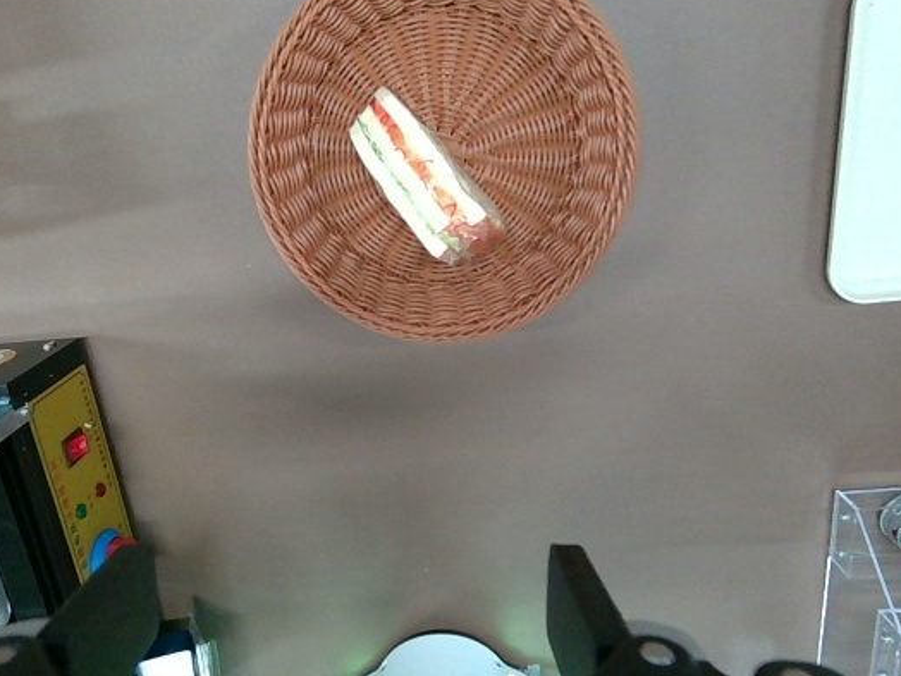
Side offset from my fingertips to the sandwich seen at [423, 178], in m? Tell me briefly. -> Just about 0.026 meters right.
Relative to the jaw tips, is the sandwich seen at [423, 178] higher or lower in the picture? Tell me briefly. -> In the picture, the sandwich seen at [423, 178] appears higher than the jaw tips.
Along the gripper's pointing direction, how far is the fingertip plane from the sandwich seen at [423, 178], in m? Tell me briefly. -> Still 0.323 meters.
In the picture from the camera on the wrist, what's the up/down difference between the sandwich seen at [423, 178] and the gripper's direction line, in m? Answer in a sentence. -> That's 0.114 meters up, gripper frame.
